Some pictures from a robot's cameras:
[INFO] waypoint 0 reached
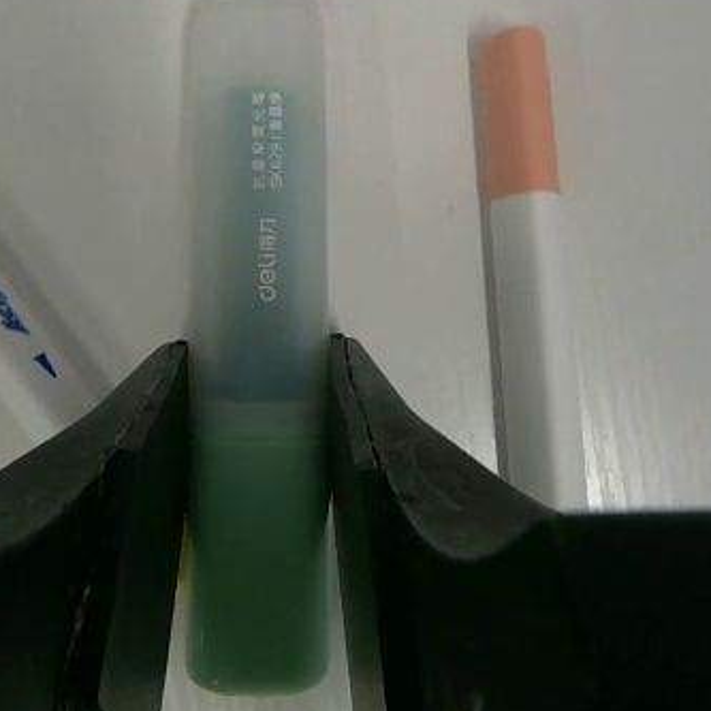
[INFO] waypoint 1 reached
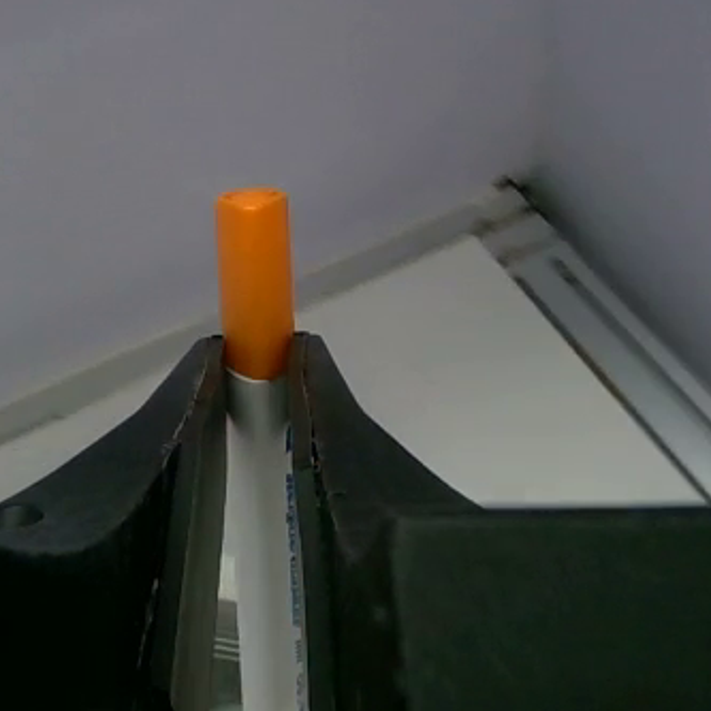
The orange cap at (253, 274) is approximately 1.2 centimetres in width.
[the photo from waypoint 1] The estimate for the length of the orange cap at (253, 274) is 3.2 centimetres.
